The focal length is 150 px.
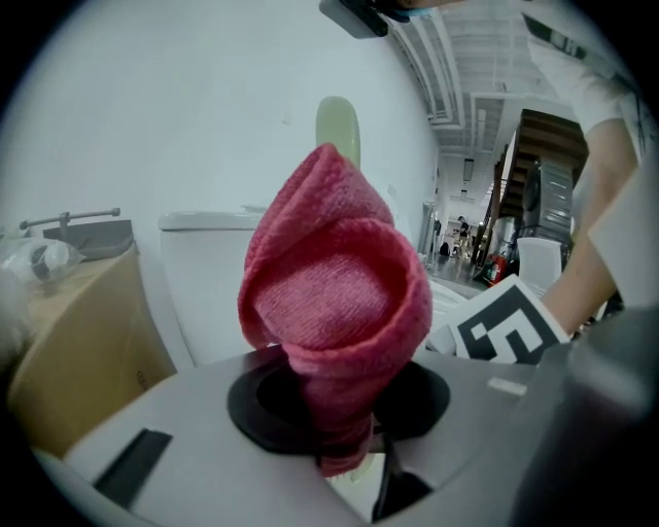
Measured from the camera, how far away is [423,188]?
5.646ft

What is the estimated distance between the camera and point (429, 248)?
6.431ft

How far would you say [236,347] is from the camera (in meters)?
0.28

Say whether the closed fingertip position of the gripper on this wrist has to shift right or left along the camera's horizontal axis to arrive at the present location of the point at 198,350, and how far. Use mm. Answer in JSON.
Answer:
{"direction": "left", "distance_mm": 273}

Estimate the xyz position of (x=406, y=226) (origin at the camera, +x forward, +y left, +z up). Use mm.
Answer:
(1093, -559, 272)

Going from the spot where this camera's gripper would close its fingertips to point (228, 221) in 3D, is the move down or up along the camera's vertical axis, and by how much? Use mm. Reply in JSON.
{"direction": "up", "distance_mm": 121}

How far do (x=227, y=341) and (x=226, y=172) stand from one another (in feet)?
1.42

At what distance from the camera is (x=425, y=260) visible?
1.93 m

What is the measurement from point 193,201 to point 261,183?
204mm

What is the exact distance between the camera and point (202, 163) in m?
0.29

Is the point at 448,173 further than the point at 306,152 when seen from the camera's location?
Yes

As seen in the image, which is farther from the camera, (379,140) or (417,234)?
(417,234)

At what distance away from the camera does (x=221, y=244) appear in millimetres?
228

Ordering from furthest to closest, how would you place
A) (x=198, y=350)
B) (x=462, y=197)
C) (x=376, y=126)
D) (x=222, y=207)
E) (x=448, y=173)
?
1. (x=462, y=197)
2. (x=448, y=173)
3. (x=376, y=126)
4. (x=222, y=207)
5. (x=198, y=350)

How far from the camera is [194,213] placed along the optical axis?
182 mm

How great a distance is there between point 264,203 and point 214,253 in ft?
0.96

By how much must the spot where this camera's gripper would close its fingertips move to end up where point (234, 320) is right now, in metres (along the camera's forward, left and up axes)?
(0.164, 0.206, -0.064)

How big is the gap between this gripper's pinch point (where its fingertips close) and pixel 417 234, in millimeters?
2152

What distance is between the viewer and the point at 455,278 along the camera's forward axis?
1.78m

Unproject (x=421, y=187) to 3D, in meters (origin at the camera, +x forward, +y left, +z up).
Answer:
(1.644, -1.096, 0.923)

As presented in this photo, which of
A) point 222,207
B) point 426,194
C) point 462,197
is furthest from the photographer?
point 462,197

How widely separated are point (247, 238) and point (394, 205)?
40.16 inches

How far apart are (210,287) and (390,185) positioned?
1.07 metres

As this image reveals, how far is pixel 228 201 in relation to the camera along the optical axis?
377 millimetres

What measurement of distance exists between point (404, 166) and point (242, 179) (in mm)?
1306

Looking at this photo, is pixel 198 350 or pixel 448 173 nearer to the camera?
pixel 198 350

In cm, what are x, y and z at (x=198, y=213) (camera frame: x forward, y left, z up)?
(18.7, 20.3, 7.5)
